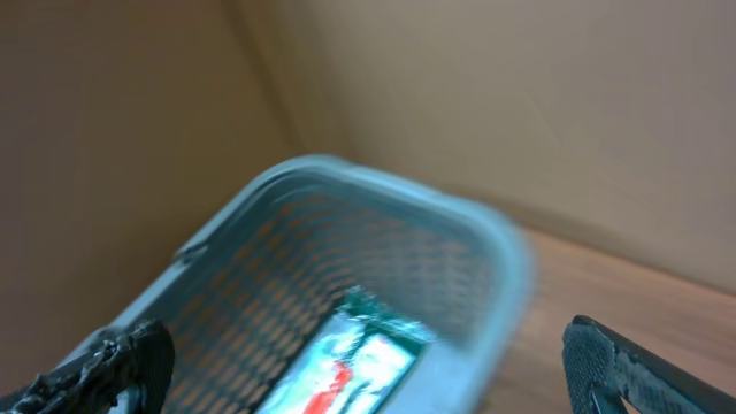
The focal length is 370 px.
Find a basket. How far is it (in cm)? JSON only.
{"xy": [330, 225], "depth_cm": 45.9}
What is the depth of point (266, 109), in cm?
60.8
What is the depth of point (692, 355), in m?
0.449
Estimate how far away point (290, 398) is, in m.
0.476
